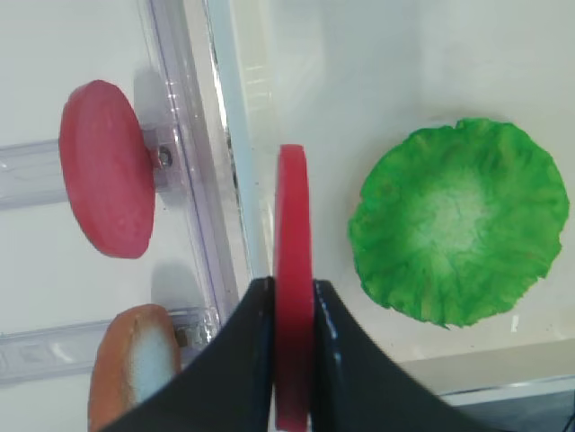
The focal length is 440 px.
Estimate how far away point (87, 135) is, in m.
0.17
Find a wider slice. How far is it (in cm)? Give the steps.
Position in the image: (104, 155)
Edge pixels: (88, 84), (127, 258)
Size in the image = √((127 - 88)² + (258 - 84)²) = 178 px
Actual size ≈ 7.3 cm
Distance from the camera = focal length · actual size / size in the image = 440 · 7.3 / 178 = 18.0 cm
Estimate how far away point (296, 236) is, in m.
0.10
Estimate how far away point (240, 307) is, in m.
0.10
